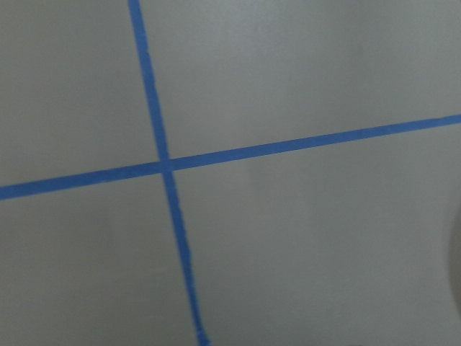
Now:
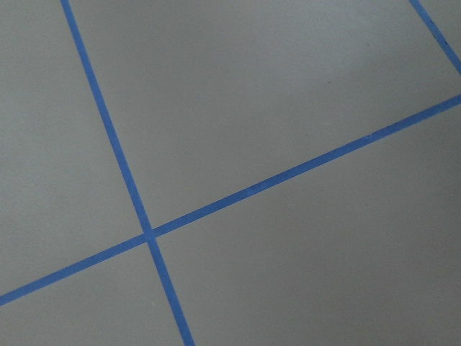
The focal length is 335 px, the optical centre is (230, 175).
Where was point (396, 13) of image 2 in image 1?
[110, 23]
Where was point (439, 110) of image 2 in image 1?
[109, 179]
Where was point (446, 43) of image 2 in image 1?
[159, 89]
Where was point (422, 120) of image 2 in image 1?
[79, 186]
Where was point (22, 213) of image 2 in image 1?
out of view
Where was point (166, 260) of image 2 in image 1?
out of view
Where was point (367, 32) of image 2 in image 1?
[55, 35]
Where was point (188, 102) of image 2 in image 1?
out of view
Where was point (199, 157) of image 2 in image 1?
out of view
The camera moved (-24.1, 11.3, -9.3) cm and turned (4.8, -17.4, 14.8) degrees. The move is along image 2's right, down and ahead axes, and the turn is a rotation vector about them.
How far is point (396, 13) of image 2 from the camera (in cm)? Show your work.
Match in image 1: (110, 23)
Lens distortion: small
Without the rotation = (110, 23) rotated by (-4.8, 17.4, -14.8) degrees = (190, 84)
Parallax in x = 190 − 396 = -206 px
Pixels from centre = 190 − 230 = -40 px
Depth = (focal length × move right − pixels from centre × move ahead) ÷ parallax = (335 × (-24.1) − (-40) × (-9.3)) ÷ (-206) = (-8073.5 − 372) ÷ (-206) = -8445.5 ÷ (-206) = 41.0 cm
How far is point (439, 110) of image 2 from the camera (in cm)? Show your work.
Match in image 1: (109, 179)
Lens distortion: small
Without the rotation = (109, 179) rotated by (-4.8, 17.4, -14.8) degrees = (222, 223)
Parallax in x = 222 − 439 = -217 px
Pixels from centre = 222 − 230 = -8 px
Depth = (focal length × move right − pixels from centre × move ahead) ÷ parallax = (335 × (-24.1) − (-8) × (-9.3)) ÷ (-217) = (-8073.5 − 74.4) ÷ (-217) = -8147.9 ÷ (-217) = 37.5 cm
